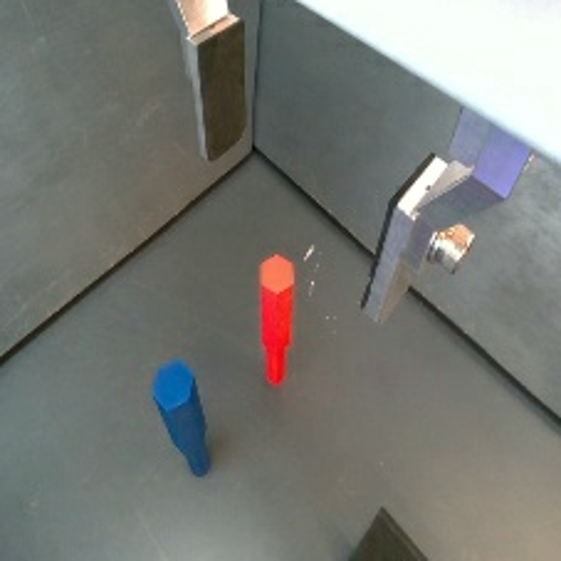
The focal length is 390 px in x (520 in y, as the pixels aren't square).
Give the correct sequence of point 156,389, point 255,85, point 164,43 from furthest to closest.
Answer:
point 255,85 → point 164,43 → point 156,389

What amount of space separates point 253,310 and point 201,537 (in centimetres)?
14.5

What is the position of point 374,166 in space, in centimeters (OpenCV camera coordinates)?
(8.9, -8.1, 37.1)

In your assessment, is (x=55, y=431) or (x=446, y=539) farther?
(x=55, y=431)

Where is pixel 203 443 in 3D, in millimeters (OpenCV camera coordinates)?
(-50, 79, 249)

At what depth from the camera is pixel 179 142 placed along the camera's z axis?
1.274 ft

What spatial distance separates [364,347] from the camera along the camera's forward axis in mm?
332

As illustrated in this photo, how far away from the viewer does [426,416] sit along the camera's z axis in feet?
0.999

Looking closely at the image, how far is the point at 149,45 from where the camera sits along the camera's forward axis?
0.368 metres

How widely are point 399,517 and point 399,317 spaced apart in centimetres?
12.8

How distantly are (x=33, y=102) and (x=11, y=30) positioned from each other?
0.140 ft

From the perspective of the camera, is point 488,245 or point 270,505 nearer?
point 270,505

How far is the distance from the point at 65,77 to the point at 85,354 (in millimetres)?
180

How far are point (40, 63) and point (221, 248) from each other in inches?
7.59

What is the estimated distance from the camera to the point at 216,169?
1.355ft

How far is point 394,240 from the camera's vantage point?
4.55 inches

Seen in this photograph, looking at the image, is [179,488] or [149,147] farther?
[149,147]

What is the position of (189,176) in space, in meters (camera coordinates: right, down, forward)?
(-0.094, -0.080, 0.396)

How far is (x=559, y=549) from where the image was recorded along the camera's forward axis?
0.862 feet

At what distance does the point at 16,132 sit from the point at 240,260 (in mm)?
205

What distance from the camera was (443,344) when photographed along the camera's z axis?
13.17 inches

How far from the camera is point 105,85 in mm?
347

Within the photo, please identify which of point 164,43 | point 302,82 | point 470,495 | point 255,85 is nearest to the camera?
point 470,495
